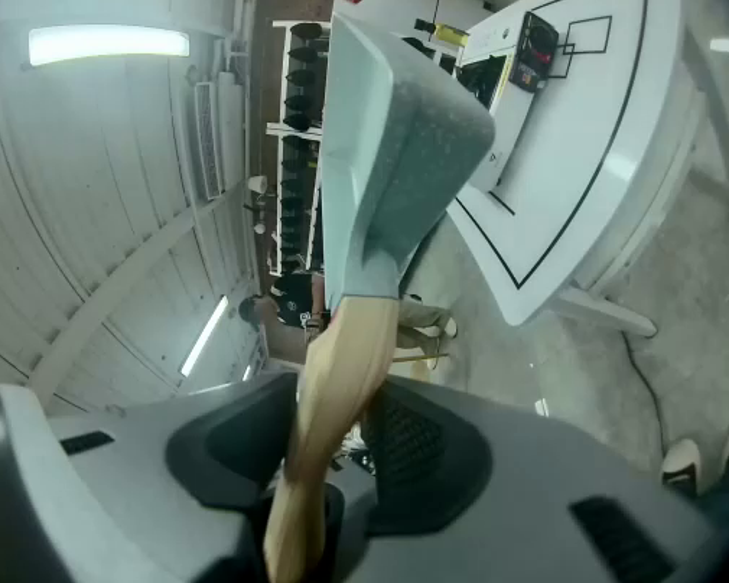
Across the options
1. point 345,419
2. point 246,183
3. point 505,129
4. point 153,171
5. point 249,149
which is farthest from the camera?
point 246,183

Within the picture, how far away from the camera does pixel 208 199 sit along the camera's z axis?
1.852 metres

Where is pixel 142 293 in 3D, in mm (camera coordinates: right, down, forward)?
(-2038, 77, 1407)

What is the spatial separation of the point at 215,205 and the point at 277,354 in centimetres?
317.2

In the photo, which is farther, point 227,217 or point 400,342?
point 227,217

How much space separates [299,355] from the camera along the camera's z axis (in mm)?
4150

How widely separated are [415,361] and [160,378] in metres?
2.788

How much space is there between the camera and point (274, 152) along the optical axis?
212.5cm

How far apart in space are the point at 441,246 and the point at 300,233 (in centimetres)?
156.0

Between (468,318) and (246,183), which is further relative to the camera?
(246,183)

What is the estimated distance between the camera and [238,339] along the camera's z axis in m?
3.749

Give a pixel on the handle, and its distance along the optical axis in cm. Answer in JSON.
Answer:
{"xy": [329, 422], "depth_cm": 7.8}

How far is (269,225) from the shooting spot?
2498mm

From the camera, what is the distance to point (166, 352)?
1.907m

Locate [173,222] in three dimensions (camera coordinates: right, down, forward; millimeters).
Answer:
(-1850, -644, 1571)

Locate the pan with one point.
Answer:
(394,162)

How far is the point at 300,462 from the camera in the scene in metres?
0.078

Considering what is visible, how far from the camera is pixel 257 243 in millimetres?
3030

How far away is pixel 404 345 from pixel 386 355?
5.763 ft
